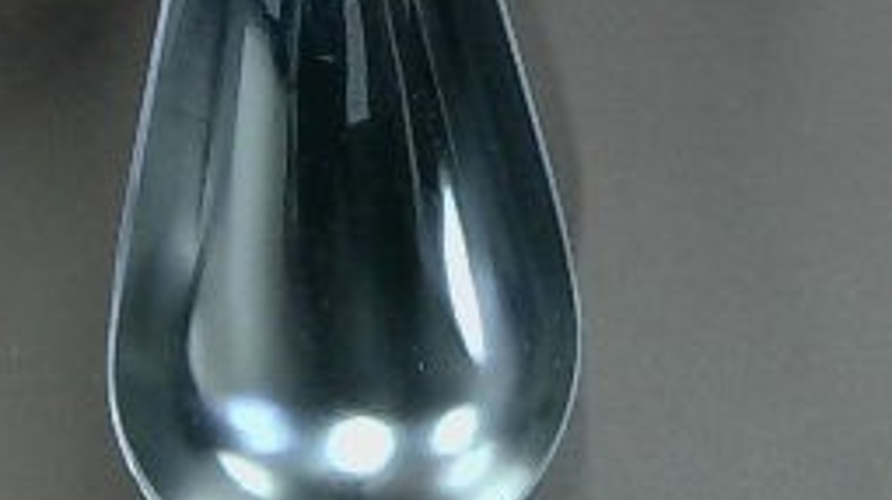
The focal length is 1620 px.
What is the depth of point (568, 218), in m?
0.381
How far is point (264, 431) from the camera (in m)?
0.342
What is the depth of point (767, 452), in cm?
38.0
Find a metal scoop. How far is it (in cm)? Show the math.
Location: (341, 298)
Edges: (113, 389), (571, 389)
Size in pixels = 571 - 113 = 458 px
True size ≈ 9.6 cm
Depth = focal length * true size / size in pixels = 1620 * 9.6 / 458 = 34.0 cm
